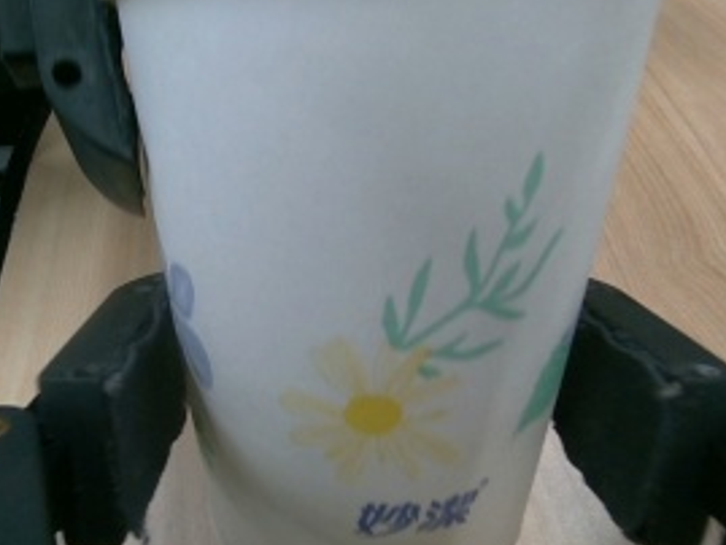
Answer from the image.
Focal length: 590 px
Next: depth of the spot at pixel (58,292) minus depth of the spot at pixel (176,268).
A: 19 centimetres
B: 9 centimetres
A
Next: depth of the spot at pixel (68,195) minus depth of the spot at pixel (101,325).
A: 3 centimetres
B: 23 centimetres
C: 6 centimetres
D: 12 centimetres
B
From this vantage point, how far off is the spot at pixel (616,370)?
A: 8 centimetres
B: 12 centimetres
A
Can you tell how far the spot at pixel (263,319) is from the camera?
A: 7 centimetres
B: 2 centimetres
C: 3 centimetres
A
